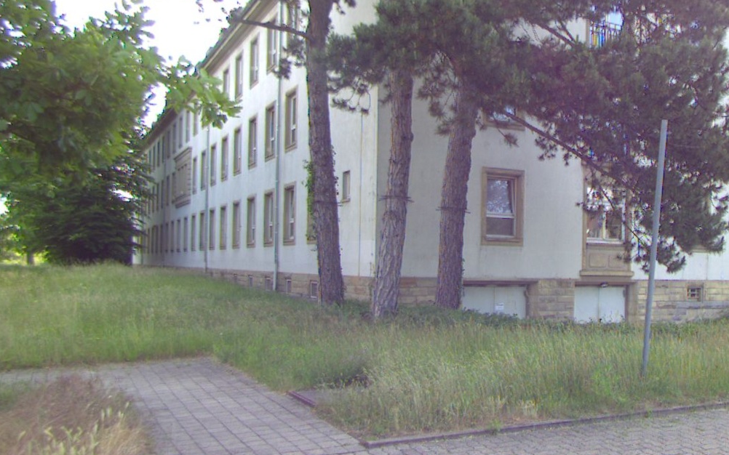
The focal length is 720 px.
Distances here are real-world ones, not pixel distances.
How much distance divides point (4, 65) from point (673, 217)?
12774 mm

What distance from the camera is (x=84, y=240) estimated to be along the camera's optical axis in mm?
48295

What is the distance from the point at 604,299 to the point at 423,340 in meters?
16.2

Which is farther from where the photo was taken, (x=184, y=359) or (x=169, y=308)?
(x=169, y=308)

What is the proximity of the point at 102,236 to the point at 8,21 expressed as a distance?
1807 inches

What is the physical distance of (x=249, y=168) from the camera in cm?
3298

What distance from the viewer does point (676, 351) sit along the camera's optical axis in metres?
8.09

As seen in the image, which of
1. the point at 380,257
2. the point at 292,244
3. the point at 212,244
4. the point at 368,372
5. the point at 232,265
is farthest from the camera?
the point at 212,244

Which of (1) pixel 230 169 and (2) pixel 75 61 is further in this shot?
(1) pixel 230 169

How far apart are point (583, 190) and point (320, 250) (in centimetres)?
733

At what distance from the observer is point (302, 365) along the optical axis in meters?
8.03

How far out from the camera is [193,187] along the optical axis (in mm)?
46165

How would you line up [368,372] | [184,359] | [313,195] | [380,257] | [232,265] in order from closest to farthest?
[368,372] < [184,359] < [380,257] < [313,195] < [232,265]

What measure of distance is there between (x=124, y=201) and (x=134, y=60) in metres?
48.0

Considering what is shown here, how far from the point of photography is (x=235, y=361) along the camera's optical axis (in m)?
9.66

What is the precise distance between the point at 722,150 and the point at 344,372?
7.56 metres

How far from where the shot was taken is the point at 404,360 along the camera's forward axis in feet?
24.9

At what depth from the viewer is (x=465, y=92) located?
10694 mm

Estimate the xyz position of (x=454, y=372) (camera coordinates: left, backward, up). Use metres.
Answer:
(-0.93, -7.25, -1.43)

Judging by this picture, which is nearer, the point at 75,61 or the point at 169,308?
the point at 75,61

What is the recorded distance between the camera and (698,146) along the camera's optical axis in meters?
11.6

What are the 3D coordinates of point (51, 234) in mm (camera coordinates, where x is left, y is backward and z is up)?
(19370, -48139, -492)

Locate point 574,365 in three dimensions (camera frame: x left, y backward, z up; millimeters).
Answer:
(-2157, -7112, -1373)
